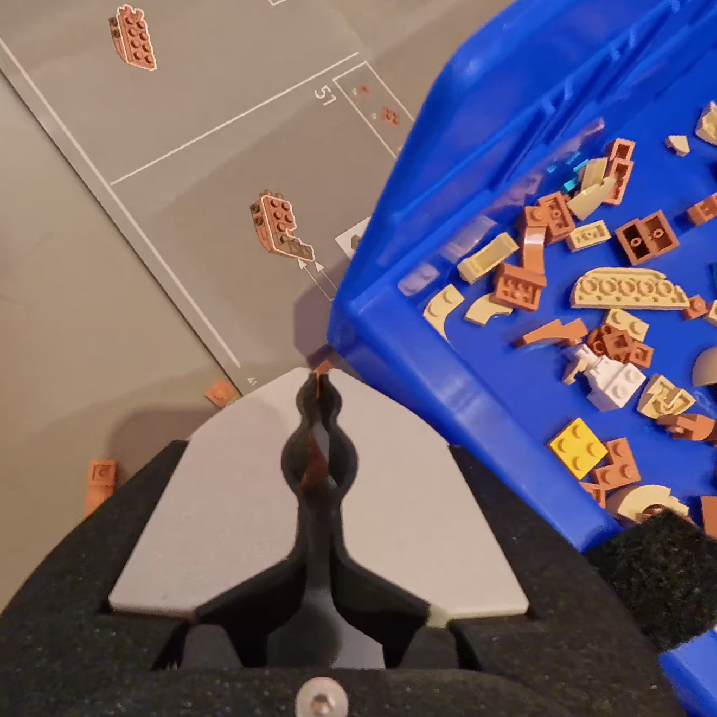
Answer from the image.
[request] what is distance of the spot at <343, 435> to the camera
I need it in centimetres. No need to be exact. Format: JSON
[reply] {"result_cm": 10}
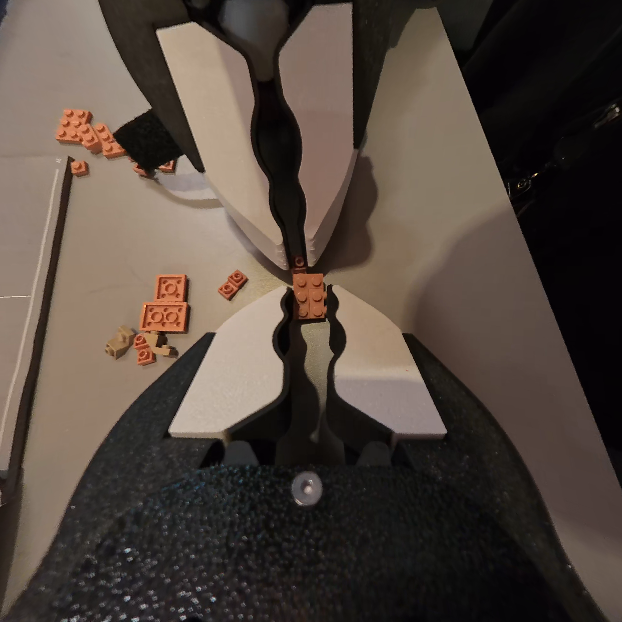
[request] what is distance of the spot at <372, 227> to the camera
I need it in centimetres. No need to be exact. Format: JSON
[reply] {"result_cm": 16}
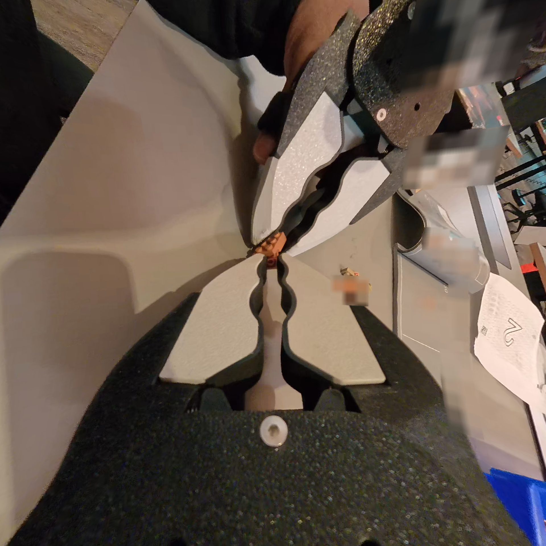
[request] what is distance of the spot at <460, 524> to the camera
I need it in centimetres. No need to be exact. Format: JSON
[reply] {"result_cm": 4}
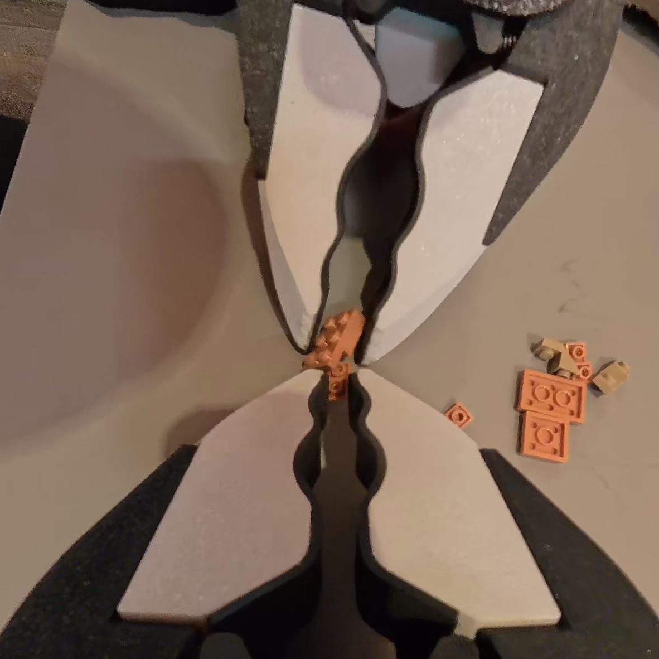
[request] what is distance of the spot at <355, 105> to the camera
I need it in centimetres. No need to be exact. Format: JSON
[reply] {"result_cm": 13}
